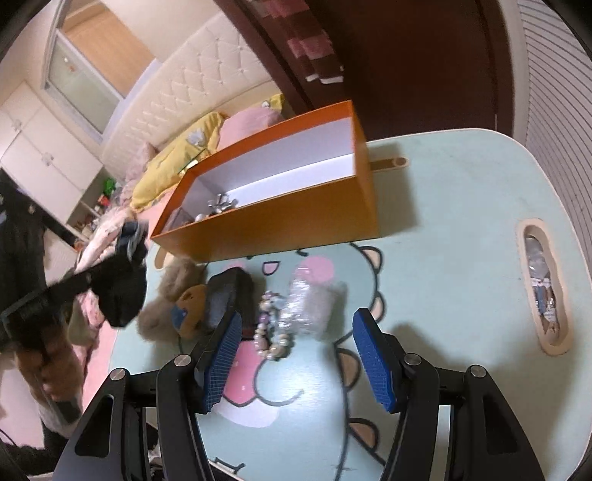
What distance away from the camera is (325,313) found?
0.163 m

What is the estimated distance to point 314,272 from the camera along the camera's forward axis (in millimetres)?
206

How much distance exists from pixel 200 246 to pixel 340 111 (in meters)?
0.228

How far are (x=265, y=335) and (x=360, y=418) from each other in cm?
10.0

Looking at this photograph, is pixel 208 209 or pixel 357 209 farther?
pixel 208 209

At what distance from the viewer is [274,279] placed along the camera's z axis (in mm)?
224

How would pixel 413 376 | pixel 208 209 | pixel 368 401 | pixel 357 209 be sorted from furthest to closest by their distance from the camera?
pixel 208 209 > pixel 357 209 > pixel 368 401 > pixel 413 376

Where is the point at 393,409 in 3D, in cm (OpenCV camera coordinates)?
(3.2, 5.4, 5.6)

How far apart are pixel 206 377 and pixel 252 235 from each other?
0.168m

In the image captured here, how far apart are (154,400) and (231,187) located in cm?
35.2

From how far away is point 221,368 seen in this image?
7.9 centimetres

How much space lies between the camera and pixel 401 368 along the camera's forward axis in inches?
2.66

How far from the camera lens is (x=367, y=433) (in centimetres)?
10.3

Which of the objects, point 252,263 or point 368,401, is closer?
point 368,401

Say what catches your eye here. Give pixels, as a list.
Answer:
- pale green table (450,222)
- brown plush toy (182,299)
- clear plastic packet (308,303)
- bead bracelet (272,337)

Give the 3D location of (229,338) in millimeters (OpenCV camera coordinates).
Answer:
(-28, 42, 92)

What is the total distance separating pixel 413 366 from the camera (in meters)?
0.064

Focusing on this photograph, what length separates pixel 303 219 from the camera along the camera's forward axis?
19.1 cm
